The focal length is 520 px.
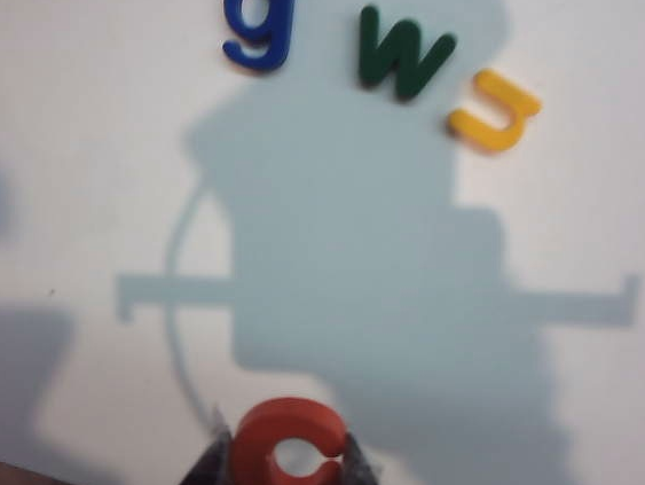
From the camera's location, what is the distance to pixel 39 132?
0.195 metres

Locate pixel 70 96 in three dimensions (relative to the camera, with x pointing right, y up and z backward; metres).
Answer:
(-0.091, 0.053, -0.191)

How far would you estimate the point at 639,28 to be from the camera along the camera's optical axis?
0.164 m

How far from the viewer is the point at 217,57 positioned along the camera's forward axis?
0.182 metres

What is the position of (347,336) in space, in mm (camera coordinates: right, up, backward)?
(9, -35, -194)

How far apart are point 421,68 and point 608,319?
0.356 feet

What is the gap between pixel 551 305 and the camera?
0.183 meters

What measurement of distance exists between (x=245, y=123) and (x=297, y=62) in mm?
27

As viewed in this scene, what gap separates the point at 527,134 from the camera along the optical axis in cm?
17.4

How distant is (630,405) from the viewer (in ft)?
0.609

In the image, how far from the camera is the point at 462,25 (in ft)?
0.559

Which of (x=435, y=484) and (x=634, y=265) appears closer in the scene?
(x=634, y=265)

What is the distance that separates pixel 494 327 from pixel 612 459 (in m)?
0.066

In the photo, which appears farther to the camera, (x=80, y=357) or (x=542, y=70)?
(x=80, y=357)

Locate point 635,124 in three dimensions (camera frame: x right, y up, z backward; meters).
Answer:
(0.102, 0.039, -0.169)

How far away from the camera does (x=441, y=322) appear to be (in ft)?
0.620

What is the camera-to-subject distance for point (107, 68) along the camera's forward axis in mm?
187

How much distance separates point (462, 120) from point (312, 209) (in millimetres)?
60

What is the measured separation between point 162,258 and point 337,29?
0.341ft

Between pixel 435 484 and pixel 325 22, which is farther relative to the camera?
pixel 435 484

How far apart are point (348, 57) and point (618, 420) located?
0.160 metres
